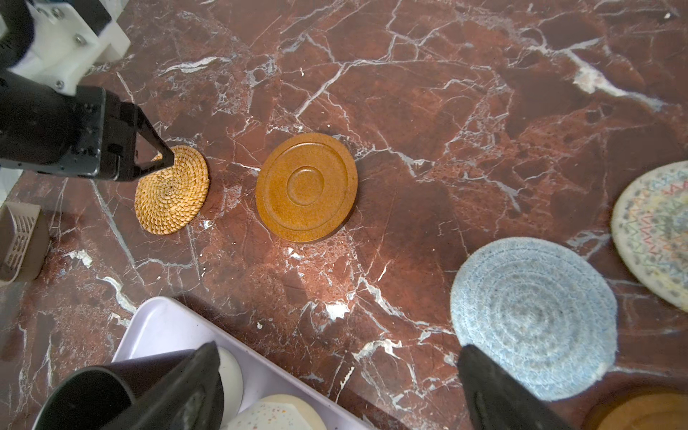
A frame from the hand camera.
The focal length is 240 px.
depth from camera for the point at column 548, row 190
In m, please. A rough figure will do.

0.20 m

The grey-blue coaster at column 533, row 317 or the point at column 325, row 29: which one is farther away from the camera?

the point at column 325, row 29

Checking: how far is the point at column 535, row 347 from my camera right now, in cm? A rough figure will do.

17 cm

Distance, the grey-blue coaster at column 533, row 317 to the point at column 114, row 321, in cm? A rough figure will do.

41 cm

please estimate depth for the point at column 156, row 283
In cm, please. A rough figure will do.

28 cm

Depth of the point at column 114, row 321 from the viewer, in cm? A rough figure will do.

28 cm

